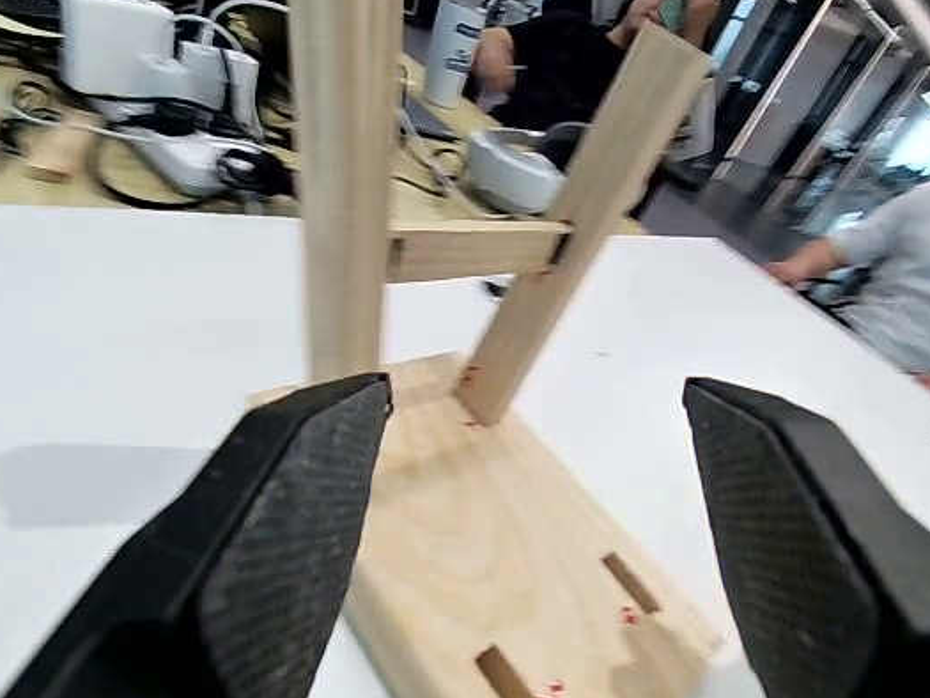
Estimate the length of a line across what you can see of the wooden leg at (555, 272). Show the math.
True span ~ 20.6 cm
Edge pixels: (476, 419), (680, 42)
Span in pixels = sqrt((680 - 476)**2 + (419 - 42)**2) = 429 px
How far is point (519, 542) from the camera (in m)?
0.259
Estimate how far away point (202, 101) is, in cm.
46.1
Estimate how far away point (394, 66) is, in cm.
12.9
